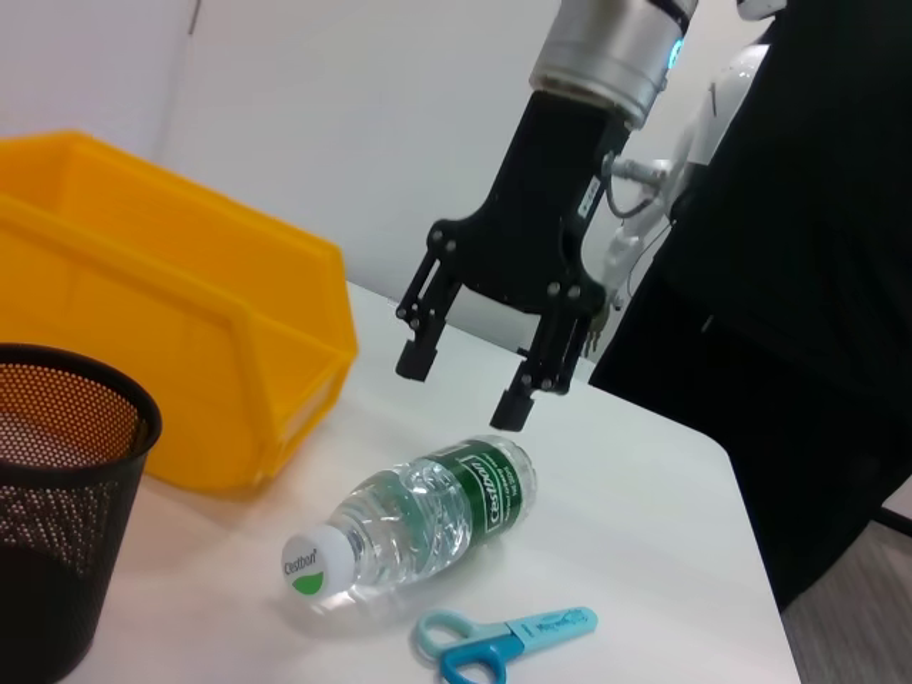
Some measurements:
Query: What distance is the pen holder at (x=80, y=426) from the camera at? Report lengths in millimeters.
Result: Maybe 350 mm.
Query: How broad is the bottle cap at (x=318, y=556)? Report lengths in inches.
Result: I'd estimate 1.3 in.
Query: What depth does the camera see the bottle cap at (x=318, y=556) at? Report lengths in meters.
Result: I'd say 0.390 m.
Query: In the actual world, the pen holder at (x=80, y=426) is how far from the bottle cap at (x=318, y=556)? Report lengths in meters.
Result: Looks like 0.116 m.
